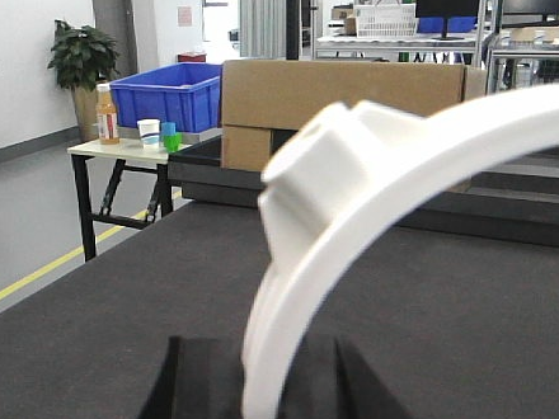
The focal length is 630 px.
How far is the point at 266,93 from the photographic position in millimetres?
1169

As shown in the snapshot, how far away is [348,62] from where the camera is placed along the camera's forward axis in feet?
3.60

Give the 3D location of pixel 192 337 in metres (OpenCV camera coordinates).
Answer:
(-0.109, 0.160, 0.786)

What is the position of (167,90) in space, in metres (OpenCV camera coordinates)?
(-0.338, -0.358, 1.890)

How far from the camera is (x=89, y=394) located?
677 mm

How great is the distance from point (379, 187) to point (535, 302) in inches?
33.12

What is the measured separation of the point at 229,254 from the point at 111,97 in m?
1.06

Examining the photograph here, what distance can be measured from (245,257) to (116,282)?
207 millimetres

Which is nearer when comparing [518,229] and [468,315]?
[468,315]

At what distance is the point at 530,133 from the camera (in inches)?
3.24

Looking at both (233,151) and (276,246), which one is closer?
(276,246)

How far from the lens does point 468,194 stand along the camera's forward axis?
1.04 meters

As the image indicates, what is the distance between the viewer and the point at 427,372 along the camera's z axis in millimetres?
707

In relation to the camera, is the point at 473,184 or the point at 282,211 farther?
the point at 473,184

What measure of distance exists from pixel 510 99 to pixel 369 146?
0.02 meters

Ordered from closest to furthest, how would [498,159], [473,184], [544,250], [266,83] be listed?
1. [498,159]
2. [544,250]
3. [266,83]
4. [473,184]

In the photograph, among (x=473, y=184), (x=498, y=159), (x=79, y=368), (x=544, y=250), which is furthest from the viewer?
(x=473, y=184)

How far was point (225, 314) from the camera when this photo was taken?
0.84 meters

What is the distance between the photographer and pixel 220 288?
2.990 ft

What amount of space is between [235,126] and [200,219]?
192mm

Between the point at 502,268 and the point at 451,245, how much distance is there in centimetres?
10.0

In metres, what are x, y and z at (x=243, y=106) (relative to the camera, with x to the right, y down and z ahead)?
(-0.068, -0.196, 1.193)

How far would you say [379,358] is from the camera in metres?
0.73
